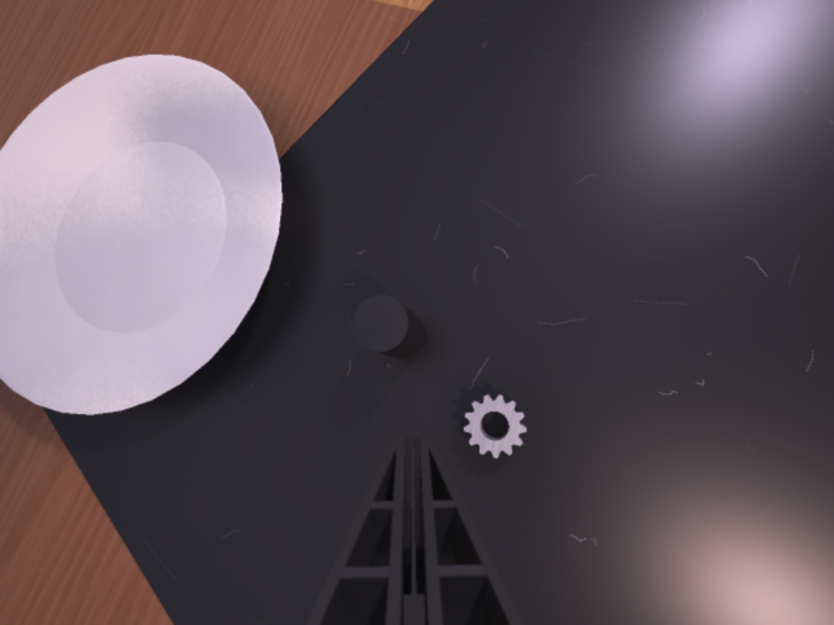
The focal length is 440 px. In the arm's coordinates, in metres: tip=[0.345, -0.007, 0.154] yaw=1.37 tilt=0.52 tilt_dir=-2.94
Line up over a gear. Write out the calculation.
Gear: at (490, 442)
Going straight down, the gripper lands at: (465, 421)
Gap right in the picture ~ 0.012 m
Gap up in the picture ~ -0.009 m
Picture right, in the arm's axes = (cos(yaw), sin(yaw)) = (cos(1.37), sin(1.37)) = (0.199, 0.980)
Picture up, in the arm's axes = (-sin(yaw), cos(yaw)) = (-0.980, 0.199)
Move = gap right * picture right + gap up * picture up = 0.012 * (0.199, 0.980) + (-0.009) * (-0.980, 0.199) = (0.011, 0.010) m
New position = tip + move = (0.345, -0.007) + (0.011, 0.010) = (0.356, 0.003) m
Distance to move = sqrt(0.011**2 + 0.010**2) = 0.015 m
Lined up before the move (within 0.02 m)? 0.015 < 0.02, so yes
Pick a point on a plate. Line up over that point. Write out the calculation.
Plate: at (132, 232)
Going straight down, the gripper lands at: (465, 421)
Gap right in the picture ~ -0.206 m
Gap up in the picture ~ 0.115 m
Picture right, in the arm's axes = (cos(yaw), sin(yaw)) = (cos(1.37), sin(1.37)) = (0.199, 0.980)
Picture up, in the arm's axes = (-sin(yaw), cos(yaw)) = (-0.980, 0.199)
Move = gap right * picture right + gap up * picture up = -0.206 * (0.199, 0.980) + 0.115 * (-0.980, 0.199) = (-0.154, -0.179) m
New position = tip + move = (0.345, -0.007) + (-0.154, -0.179) = (0.191, -0.186) m
Distance to move = sqrt((-0.154)**2 + (-0.179)**2) = 0.236 m
Lined up before the move (within 0.02 m)? 0.236 >= 0.02, so no
